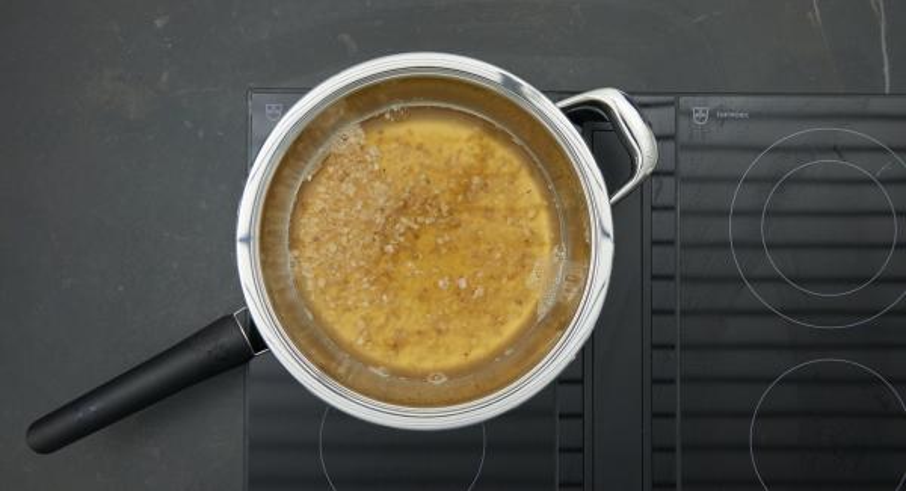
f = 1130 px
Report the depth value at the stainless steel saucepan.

81.2cm

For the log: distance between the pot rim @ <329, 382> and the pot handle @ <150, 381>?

16.4cm

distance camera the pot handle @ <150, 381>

84.2cm

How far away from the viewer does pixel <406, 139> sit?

83.6cm

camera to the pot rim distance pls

76.1cm

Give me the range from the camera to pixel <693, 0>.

93.1cm

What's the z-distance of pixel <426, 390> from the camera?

81.9cm

